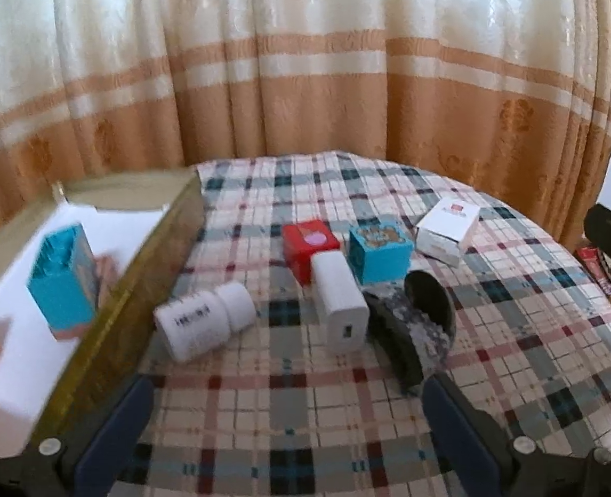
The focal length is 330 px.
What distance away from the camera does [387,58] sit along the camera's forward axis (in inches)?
17.87

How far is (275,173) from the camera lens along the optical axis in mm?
400

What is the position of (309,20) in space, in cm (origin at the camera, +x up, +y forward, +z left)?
(33.0, 38.7, -1.1)

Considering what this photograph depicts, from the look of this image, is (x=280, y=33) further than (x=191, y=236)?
Yes

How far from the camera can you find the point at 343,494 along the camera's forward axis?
0.382 feet

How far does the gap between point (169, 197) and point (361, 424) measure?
0.277 metres

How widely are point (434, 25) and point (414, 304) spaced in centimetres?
45.4

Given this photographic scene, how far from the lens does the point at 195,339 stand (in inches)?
6.51

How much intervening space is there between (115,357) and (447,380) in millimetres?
161

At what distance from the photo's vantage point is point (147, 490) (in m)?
0.111

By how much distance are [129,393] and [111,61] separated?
579 mm

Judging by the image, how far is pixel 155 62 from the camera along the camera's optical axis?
0.390m

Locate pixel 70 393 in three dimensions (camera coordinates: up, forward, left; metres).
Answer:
(-0.062, 0.106, 0.104)

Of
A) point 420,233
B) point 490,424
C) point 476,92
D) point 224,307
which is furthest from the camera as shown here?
point 476,92

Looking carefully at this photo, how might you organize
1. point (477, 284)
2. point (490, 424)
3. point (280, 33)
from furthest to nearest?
point (280, 33) > point (477, 284) > point (490, 424)

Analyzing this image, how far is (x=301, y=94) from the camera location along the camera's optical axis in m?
0.444

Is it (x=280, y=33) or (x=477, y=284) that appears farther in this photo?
(x=280, y=33)

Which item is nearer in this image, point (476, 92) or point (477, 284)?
point (477, 284)

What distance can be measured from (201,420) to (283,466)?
0.167 ft

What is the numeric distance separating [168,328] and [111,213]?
22.8 centimetres

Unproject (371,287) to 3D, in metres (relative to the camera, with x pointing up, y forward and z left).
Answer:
(-0.028, 0.234, -0.048)

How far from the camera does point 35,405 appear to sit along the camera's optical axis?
5.02 inches

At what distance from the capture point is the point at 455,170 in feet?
1.970
